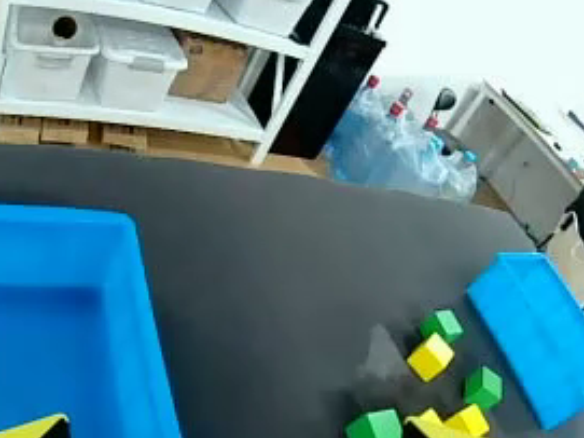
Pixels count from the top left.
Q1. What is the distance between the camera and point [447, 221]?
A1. Approx. 0.71 m.

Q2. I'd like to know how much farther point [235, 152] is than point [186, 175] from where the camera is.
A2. Approx. 1.45 m.

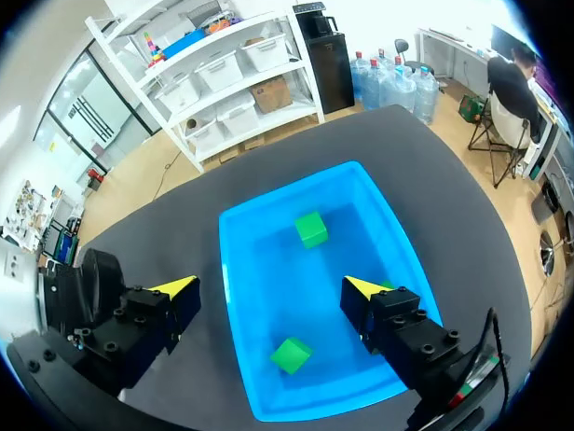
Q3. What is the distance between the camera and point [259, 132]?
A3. Approx. 1.40 m.

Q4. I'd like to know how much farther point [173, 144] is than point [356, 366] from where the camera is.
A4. Approx. 1.89 m.

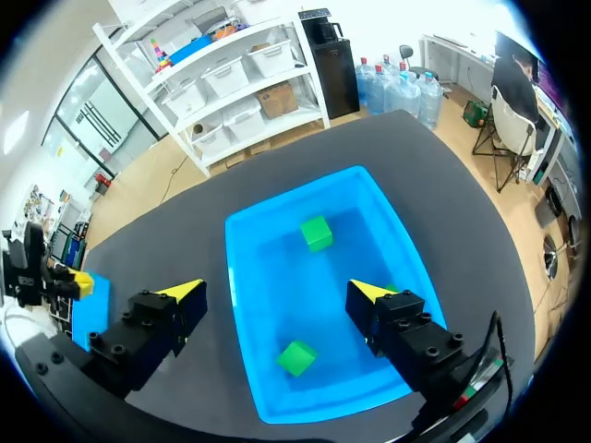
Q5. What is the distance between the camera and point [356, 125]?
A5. Approx. 0.34 m.

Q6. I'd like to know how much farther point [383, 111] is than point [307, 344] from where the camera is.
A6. Approx. 1.00 m.

